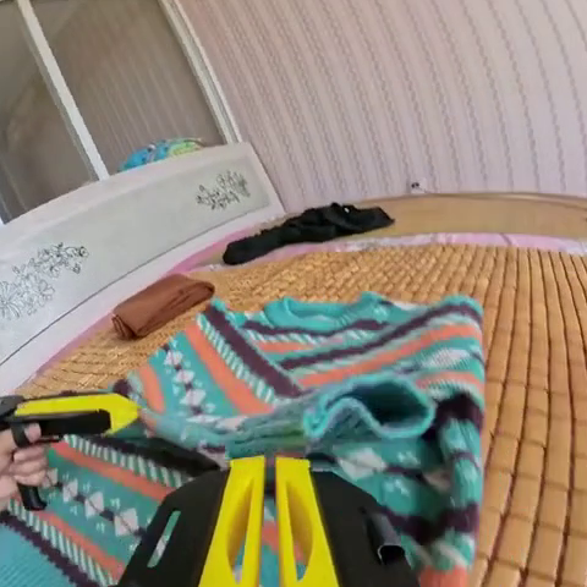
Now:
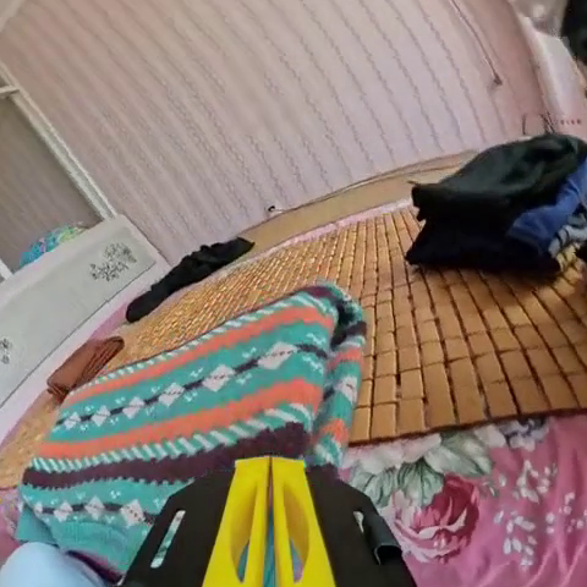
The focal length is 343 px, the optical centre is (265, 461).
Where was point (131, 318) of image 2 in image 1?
[229, 260]
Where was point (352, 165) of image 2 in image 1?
[516, 171]
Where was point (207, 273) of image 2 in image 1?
[331, 236]
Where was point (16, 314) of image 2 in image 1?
[102, 221]
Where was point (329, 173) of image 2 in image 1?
[490, 169]
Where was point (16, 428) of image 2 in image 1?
[69, 349]
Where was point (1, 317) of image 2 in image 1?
[85, 220]
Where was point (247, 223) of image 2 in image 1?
[384, 191]
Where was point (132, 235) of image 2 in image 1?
[253, 167]
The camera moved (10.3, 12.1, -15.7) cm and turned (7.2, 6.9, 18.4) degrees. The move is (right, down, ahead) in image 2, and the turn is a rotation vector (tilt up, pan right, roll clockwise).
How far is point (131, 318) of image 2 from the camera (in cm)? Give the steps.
Match in image 1: (229, 260)
Lens distortion: too large to triangulate
Depth ≈ 132.9 cm
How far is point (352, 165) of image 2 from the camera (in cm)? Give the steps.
Match in image 1: (516, 171)
Lens distortion: too large to triangulate
Depth ≈ 139.5 cm
